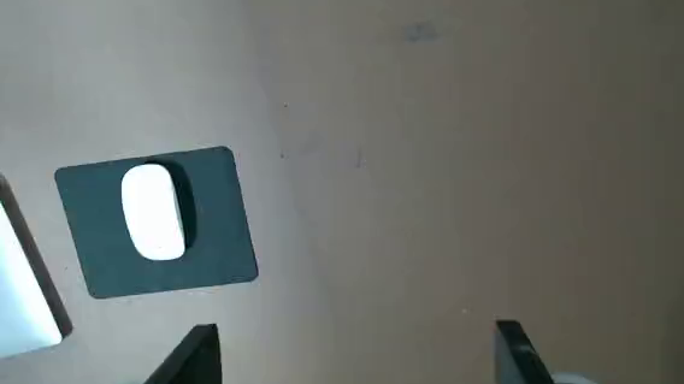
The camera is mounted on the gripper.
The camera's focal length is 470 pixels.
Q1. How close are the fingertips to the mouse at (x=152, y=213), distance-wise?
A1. 440 millimeters

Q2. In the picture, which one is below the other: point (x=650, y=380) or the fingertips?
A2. point (x=650, y=380)

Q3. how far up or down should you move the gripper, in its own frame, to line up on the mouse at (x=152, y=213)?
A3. down: 44 millimeters

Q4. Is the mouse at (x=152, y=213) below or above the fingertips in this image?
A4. above

